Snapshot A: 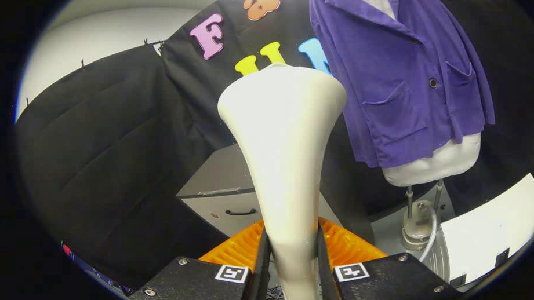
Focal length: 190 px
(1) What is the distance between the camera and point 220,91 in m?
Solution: 1.122 metres
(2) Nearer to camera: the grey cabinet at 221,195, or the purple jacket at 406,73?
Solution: the purple jacket
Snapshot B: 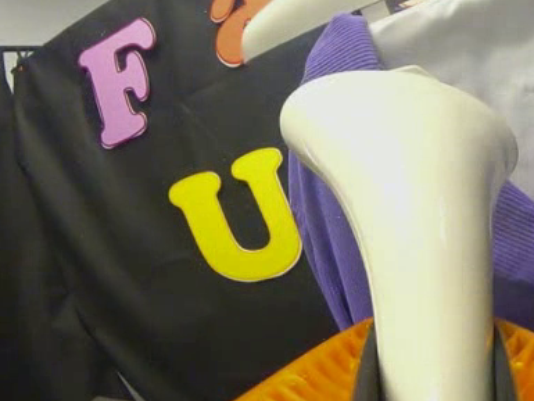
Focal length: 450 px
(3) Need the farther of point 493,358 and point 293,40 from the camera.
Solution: point 293,40
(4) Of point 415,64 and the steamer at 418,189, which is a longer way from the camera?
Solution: point 415,64
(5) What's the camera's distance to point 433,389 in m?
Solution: 0.103 metres
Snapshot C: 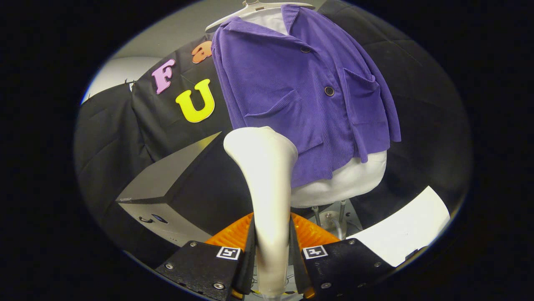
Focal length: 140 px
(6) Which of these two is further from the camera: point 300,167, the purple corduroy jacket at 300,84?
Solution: point 300,167
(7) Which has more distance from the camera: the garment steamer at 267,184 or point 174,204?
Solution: point 174,204
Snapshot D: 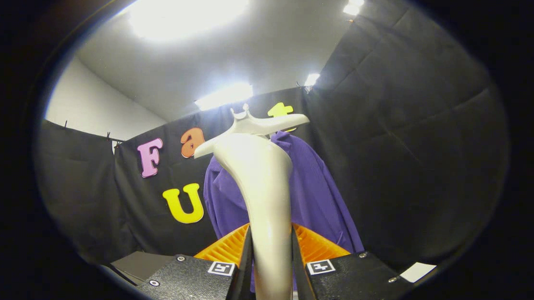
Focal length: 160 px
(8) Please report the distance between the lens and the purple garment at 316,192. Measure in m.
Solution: 0.368 metres
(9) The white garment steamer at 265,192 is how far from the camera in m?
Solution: 0.116 metres
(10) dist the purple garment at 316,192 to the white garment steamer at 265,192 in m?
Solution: 0.292 metres
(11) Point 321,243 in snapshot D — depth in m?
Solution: 0.086 metres
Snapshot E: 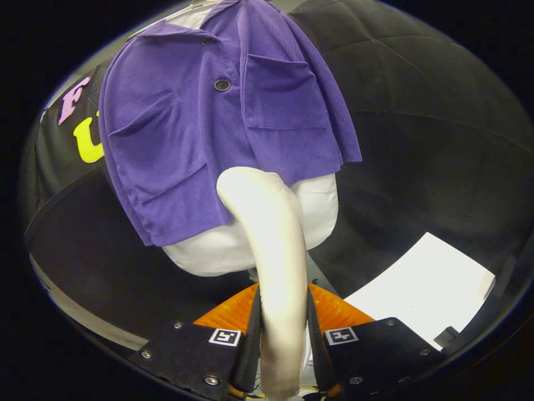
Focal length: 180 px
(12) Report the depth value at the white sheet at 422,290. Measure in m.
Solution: 0.264 metres
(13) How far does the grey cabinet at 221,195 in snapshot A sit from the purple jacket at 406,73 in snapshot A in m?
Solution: 0.568 metres
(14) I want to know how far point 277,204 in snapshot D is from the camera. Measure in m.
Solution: 0.113 metres
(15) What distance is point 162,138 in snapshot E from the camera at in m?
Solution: 0.219 metres
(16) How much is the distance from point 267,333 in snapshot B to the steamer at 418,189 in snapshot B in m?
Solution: 0.956 metres
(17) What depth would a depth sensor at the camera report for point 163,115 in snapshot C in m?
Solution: 0.764 metres
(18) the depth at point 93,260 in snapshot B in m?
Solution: 1.153 metres
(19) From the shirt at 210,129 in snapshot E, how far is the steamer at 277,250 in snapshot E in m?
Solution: 0.200 metres
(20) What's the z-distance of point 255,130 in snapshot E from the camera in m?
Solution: 0.225 metres
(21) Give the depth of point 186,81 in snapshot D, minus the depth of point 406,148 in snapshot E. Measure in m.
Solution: 1.676 metres
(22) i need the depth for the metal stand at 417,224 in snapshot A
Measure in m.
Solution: 0.697 metres
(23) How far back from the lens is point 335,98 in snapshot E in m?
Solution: 0.231 metres
